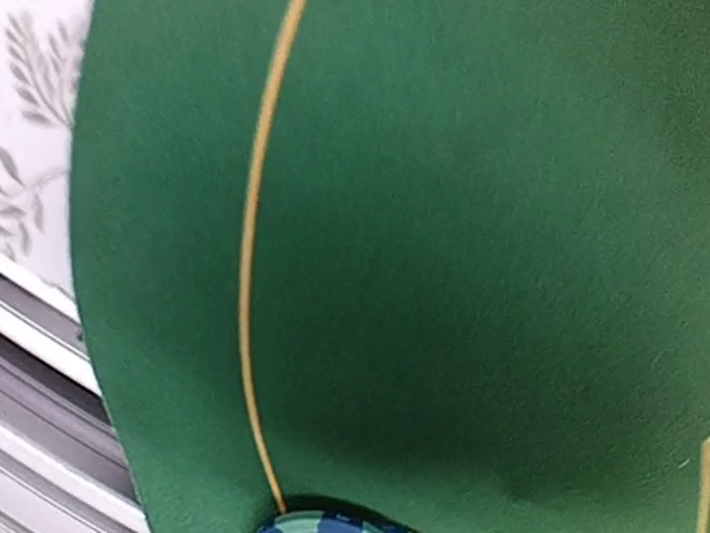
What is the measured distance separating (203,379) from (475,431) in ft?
0.182

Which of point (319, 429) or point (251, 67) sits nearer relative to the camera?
point (251, 67)

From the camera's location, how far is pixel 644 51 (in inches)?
3.08

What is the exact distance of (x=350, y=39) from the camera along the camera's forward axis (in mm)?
83

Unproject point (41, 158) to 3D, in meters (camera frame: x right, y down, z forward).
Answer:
(-0.061, -0.022, 0.096)

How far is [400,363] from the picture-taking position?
0.101 metres

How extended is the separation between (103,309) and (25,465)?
6.4 centimetres

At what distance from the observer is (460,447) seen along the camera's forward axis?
0.107 m

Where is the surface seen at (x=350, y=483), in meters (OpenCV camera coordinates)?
(-0.001, 0.046, 0.112)

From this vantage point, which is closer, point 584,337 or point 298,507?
point 584,337

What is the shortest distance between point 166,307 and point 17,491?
0.291ft

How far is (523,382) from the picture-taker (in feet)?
0.330

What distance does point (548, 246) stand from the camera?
0.299 feet

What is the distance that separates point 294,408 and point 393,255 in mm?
37

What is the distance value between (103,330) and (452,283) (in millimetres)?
70

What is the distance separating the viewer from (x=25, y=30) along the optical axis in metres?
0.087

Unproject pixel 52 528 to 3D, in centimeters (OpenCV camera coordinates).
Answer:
(-8.9, 7.7, 13.4)

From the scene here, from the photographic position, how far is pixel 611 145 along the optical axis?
8.4cm

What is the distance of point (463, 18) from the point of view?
0.080 m

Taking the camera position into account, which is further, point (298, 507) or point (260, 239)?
point (298, 507)

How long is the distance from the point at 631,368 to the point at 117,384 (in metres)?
0.106
